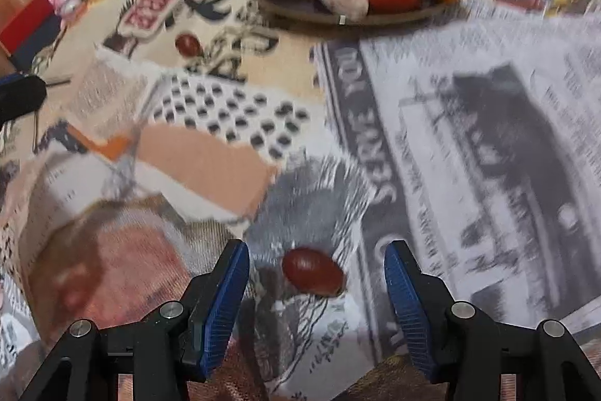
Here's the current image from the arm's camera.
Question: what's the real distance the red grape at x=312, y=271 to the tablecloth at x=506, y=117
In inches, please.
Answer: Roughly 5.8 inches.

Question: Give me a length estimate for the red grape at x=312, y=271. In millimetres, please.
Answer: Roughly 29 millimetres.

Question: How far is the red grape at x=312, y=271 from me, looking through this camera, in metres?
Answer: Roughly 0.133 metres.

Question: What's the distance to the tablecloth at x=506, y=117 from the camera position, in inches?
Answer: Roughly 6.8 inches.

